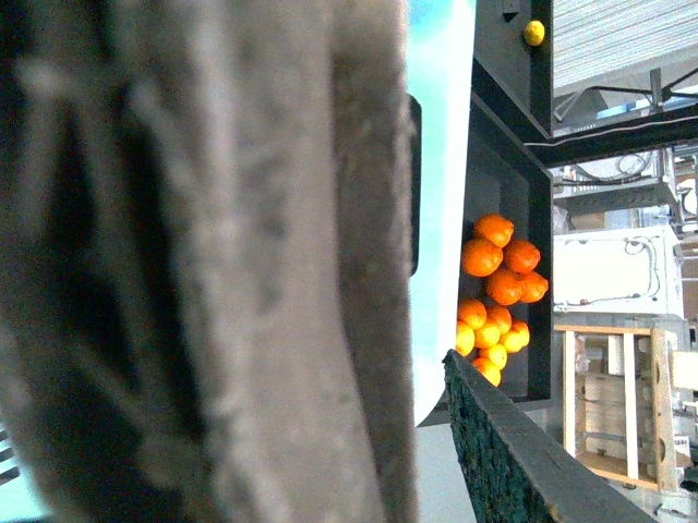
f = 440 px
Which lies at the greater depth: the spot at (513,466) or the spot at (495,343)?
the spot at (495,343)
Estimate the camera's range to the spot at (483,436).
8 cm
how far is it the spot at (486,488) to the spot at (554,446)
2 cm
